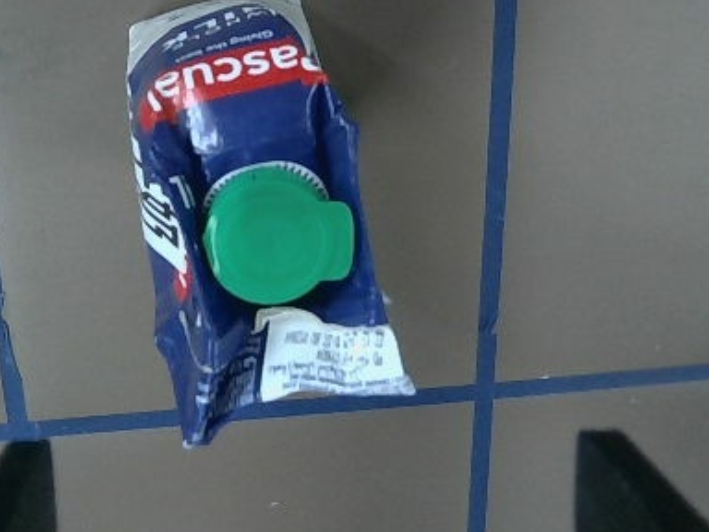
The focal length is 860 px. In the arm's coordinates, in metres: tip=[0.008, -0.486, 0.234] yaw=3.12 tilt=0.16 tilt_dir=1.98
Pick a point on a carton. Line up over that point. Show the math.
Carton: at (253, 257)
Going straight down, the gripper lands at: (280, 331)
Offset right in the image ≈ -0.006 m
Offset up in the image ≈ 0.020 m
Image right, in the arm's axes = (cos(yaw), sin(yaw)) = (cos(3.12), sin(3.12)) = (-1.000, 0.022)
Image up, in the arm's axes = (-sin(yaw), cos(yaw)) = (-0.022, -1.000)
Move = offset right · image right + offset up · image up = -0.006 · (-1.000, 0.022) + 0.020 · (-0.022, -1.000) = (0.006, -0.020) m
Goal = tip + move = (0.008, -0.486) + (0.006, -0.020) = (0.014, -0.506) m
Length of the move = √(0.006² + (-0.020)²) = 0.021 m
Lined up before moving (within 0.02 m)? 0.021 ≥ 0.02, so no
